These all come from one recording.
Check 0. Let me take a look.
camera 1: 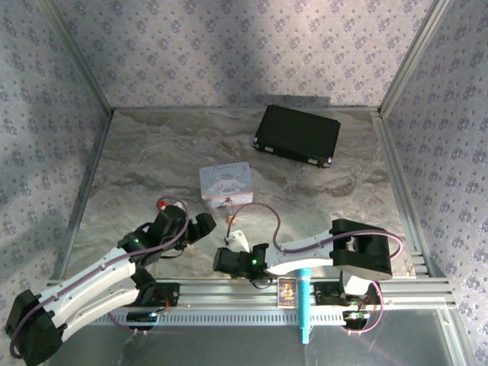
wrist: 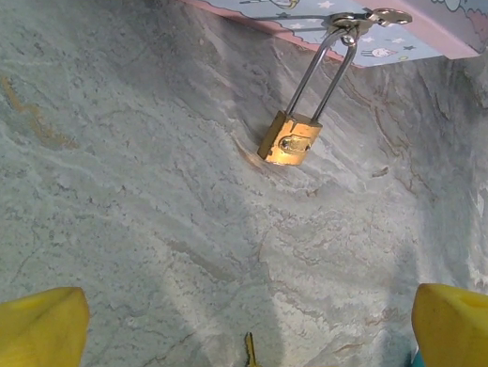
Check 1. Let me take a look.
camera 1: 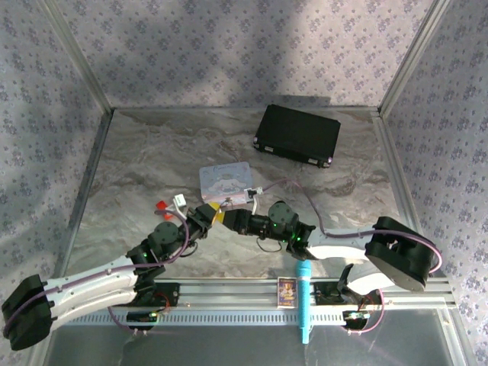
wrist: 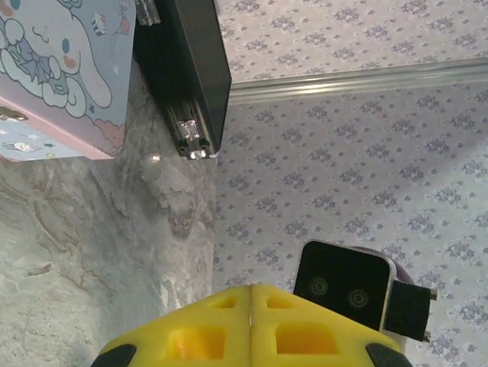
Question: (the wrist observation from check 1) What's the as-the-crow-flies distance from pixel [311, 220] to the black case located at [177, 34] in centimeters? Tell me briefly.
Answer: Best guess: 52.8 cm.

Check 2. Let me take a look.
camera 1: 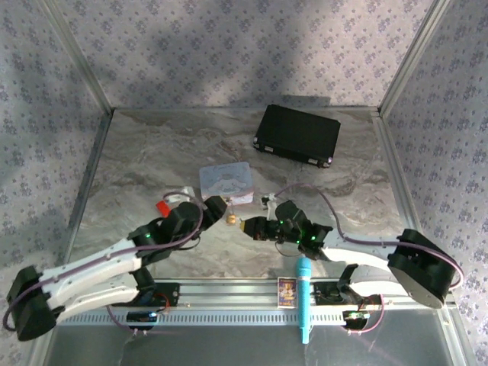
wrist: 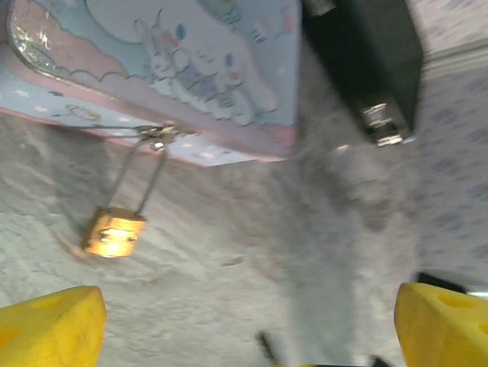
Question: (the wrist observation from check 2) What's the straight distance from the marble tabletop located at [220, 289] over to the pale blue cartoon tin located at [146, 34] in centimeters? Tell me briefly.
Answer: 19.8 cm

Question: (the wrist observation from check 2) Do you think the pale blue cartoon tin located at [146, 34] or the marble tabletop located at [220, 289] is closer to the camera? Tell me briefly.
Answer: The pale blue cartoon tin is in front.

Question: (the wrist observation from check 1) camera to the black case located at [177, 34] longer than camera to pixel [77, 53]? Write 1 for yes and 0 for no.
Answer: 1

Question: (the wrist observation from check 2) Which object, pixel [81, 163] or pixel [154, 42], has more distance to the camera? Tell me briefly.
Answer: pixel [81, 163]

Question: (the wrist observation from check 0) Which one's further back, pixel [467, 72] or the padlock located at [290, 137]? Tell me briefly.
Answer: I'd go with pixel [467, 72].

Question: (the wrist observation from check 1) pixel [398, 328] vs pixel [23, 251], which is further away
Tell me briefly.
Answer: Farther: pixel [23, 251]

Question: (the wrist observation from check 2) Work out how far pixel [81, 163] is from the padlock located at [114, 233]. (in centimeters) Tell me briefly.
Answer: I'd say 4.5 cm.

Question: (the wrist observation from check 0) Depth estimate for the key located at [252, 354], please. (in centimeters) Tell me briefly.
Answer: Its depth is about 20.8 cm.

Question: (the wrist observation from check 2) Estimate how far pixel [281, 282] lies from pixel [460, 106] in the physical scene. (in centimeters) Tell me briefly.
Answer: The distance is about 65.0 cm.

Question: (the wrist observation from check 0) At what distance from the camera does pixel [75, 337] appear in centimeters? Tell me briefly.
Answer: The camera is 9.0 cm from pixel [75, 337].

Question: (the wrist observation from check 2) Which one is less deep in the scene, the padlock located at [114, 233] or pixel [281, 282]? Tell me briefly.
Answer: Looks like the padlock located at [114, 233].

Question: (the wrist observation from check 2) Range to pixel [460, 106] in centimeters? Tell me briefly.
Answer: The camera is 77.1 cm from pixel [460, 106].

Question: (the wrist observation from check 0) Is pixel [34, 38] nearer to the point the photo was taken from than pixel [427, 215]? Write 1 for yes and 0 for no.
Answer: 1

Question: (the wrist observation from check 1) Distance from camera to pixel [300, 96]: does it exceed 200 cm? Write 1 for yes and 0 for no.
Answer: 0

